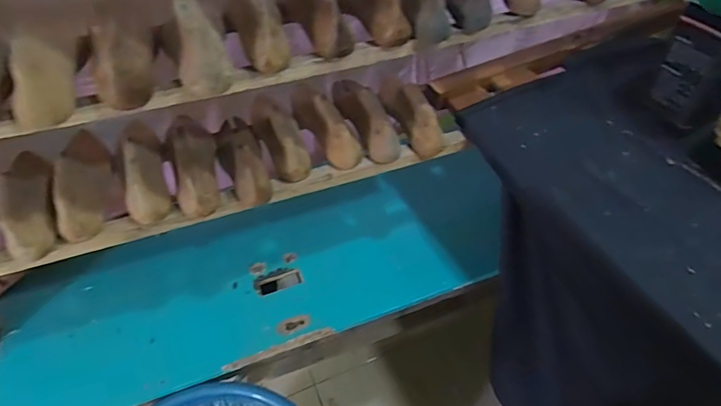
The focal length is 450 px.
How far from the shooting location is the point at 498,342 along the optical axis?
3.353 feet

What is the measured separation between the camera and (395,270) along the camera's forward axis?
89.9 cm

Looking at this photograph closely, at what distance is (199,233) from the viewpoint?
0.983m

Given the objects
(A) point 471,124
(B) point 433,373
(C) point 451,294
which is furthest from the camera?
(B) point 433,373

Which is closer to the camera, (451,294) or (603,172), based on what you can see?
(603,172)

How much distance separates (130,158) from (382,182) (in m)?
0.561

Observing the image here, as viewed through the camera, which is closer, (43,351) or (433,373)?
(43,351)

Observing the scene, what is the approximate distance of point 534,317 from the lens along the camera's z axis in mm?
933

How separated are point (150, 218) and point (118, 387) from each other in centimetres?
31.8

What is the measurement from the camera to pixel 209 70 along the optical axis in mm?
509

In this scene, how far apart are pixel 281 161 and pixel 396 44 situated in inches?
9.75

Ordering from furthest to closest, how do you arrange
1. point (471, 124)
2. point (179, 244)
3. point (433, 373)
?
point (433, 373), point (179, 244), point (471, 124)

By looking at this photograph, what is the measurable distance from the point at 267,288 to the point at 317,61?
1.605ft

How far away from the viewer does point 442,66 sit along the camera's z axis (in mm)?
1289

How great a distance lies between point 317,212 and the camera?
1.025 meters

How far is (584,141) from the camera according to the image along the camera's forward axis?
713 mm

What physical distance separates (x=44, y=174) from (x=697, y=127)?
1.049 metres

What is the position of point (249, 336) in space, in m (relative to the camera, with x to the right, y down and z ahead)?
(-0.200, 0.239, 0.805)

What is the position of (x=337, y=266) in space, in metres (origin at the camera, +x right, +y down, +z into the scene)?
(-0.046, 0.129, 0.912)

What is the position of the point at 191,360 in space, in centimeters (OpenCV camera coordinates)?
(-29.5, 27.5, 78.2)

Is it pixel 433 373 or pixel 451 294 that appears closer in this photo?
pixel 451 294

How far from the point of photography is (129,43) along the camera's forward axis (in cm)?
50.4

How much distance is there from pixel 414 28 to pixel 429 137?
182 mm
